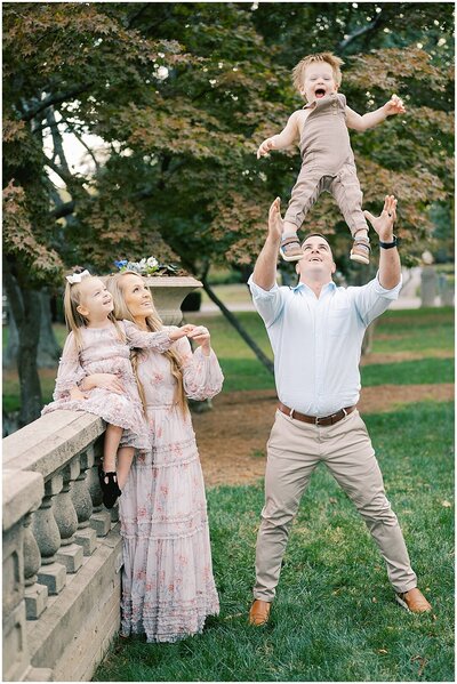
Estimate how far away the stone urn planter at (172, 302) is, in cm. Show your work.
Edge pixels: (146, 284), (202, 284)
Actual span ≈ 30.3 cm
Span in pixels = 202 - 146 = 56 px
Focal length ≈ 890 px
Distance from the camera = focal length · actual span / span in pixels = 890 · 30.3 / 56 = 481.6 cm
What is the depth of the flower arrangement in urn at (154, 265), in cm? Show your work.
Edge pixels: (115, 267), (176, 266)
Actual span ≈ 32.6 cm
Span in pixels = √((176 - 115)² + (267 - 266)²) = 61 px
Distance from the camera = focal length · actual span / span in pixels = 890 · 32.6 / 61 = 475.6 cm
